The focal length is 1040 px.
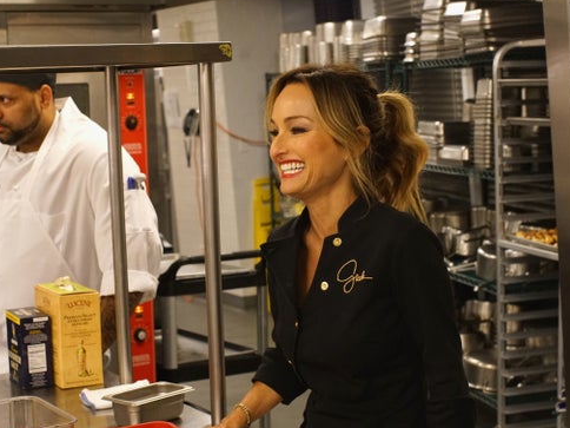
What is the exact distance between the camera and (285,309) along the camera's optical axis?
7.66ft

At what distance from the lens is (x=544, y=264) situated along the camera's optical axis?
5132 millimetres

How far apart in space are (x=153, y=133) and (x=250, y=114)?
4.39 meters

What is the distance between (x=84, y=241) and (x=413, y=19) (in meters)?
3.31

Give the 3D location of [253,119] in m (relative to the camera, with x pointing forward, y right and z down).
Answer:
(9.39, -0.28, -0.85)

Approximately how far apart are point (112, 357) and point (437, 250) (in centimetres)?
225

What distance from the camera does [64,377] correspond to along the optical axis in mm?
2625

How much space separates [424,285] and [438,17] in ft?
12.3

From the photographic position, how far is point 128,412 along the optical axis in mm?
2254

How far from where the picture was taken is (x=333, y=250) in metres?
2.27

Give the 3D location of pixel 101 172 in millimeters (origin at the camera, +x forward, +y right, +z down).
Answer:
(3680, -649, -146)

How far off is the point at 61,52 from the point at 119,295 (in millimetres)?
705

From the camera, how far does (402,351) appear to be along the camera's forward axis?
7.32ft

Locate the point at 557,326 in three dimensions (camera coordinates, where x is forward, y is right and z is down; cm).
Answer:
(521, 135, 55)

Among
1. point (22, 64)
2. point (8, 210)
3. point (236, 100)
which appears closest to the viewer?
point (22, 64)

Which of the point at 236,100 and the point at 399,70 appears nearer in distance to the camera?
the point at 399,70

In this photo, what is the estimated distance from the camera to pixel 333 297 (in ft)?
7.38

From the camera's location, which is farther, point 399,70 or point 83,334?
point 399,70

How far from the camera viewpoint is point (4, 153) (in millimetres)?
3748

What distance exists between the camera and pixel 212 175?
221cm

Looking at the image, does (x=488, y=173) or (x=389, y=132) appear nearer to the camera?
(x=389, y=132)

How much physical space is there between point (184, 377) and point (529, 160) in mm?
1920

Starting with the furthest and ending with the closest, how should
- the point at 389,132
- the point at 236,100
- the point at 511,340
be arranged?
the point at 236,100 → the point at 511,340 → the point at 389,132
